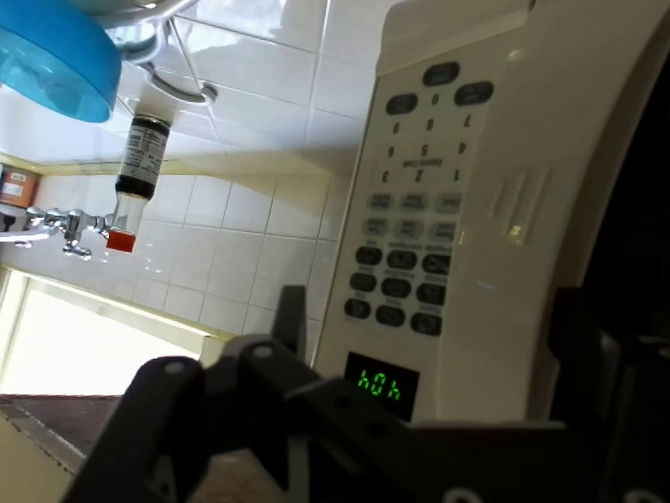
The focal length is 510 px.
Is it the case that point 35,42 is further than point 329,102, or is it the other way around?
point 329,102

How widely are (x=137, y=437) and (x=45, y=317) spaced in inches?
56.12

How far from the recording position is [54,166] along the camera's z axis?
4.130 ft

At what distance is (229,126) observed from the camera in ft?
1.93

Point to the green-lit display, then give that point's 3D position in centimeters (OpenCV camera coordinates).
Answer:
(380, 385), at (1.9, 5.5, 21.0)

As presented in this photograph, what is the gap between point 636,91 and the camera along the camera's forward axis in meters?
0.15

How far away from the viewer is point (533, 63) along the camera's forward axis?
0.18 meters

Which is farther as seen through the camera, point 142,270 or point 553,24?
point 142,270

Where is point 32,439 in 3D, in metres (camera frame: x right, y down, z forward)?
(-0.249, 0.155, 0.419)

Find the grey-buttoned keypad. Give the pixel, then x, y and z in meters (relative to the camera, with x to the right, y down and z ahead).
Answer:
(412, 224), at (0.033, -0.011, 0.217)

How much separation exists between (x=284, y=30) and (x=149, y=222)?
0.73 meters

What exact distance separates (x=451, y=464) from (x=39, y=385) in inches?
56.43

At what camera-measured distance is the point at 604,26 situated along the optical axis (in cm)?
16.7

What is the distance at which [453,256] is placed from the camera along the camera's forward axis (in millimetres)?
171

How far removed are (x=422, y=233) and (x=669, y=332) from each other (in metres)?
0.09

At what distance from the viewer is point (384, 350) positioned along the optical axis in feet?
0.69

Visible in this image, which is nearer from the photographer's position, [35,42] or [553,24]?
[553,24]

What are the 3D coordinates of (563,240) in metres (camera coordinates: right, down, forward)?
(0.067, -0.003, 0.151)

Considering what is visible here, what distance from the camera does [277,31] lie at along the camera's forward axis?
0.35m
